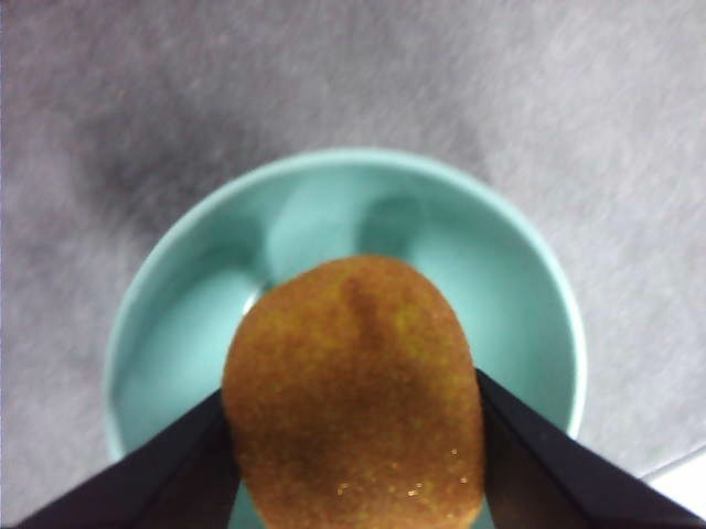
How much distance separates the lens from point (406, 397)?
0.290ft

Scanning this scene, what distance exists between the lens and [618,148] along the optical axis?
0.605 ft

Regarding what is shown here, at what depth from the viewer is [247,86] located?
0.167 meters

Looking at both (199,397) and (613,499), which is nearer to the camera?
(613,499)

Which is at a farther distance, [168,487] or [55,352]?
[55,352]

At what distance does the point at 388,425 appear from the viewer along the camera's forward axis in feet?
0.288

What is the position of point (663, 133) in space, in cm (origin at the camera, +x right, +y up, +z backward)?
(11.1, 4.9, -18.6)

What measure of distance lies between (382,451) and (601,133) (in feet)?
0.493

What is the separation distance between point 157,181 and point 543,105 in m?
0.136

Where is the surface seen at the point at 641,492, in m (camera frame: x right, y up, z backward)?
(0.040, -0.033, -0.072)

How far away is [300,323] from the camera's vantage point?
9.2 cm

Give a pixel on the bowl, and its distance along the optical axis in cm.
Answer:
(177, 331), 14.7 cm

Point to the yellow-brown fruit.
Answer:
(353, 397)

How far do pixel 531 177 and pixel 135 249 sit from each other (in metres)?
0.141

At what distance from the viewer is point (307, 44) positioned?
0.548 feet

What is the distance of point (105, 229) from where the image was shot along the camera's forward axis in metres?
0.168

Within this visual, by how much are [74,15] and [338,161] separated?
0.337ft

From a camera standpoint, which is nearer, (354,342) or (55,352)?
(354,342)

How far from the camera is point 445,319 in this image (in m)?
0.097
